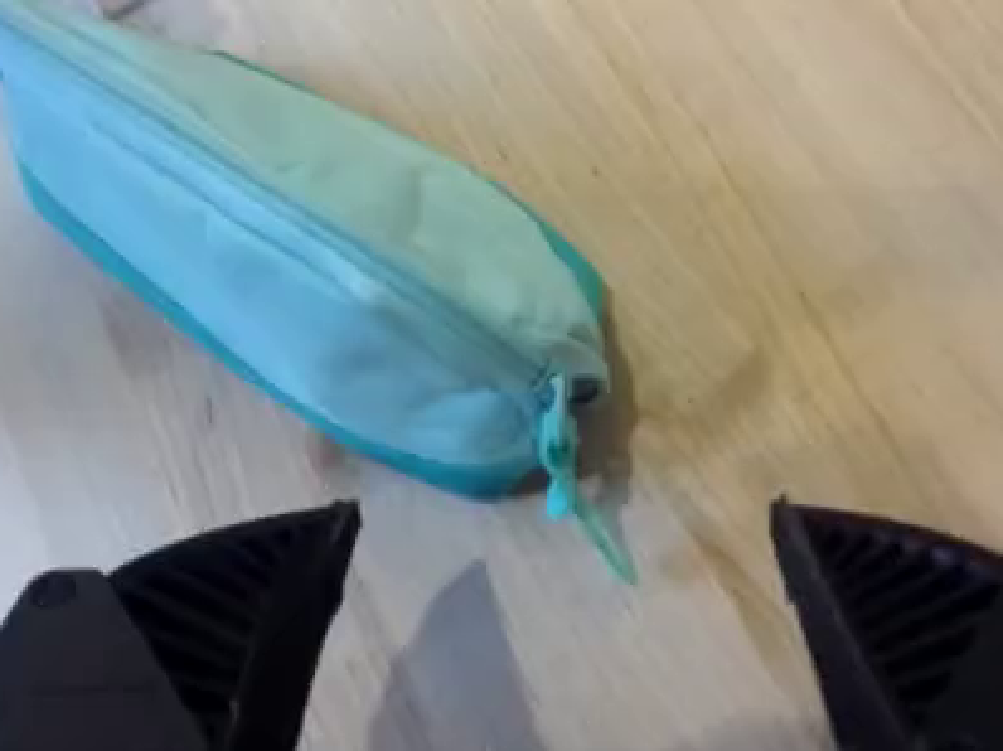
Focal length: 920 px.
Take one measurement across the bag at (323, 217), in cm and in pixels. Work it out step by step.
True size ≈ 8.2 cm
Edge pixels: (242, 373), (374, 121)
Size in pixels = √((374 - 242)² + (373 - 121)²) = 284 px
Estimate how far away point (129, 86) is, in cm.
21.8
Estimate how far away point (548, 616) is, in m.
0.265
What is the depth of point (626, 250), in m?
0.288
